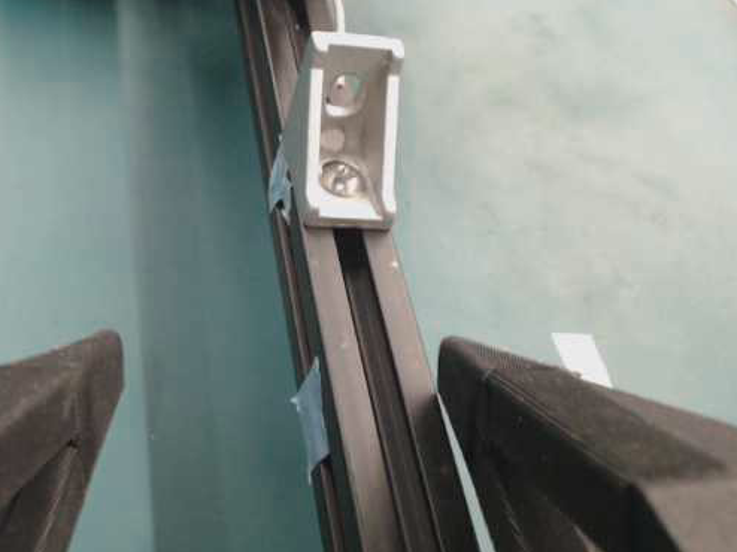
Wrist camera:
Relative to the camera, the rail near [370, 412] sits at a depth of 16 centimetres.
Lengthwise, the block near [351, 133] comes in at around 4 centimetres.
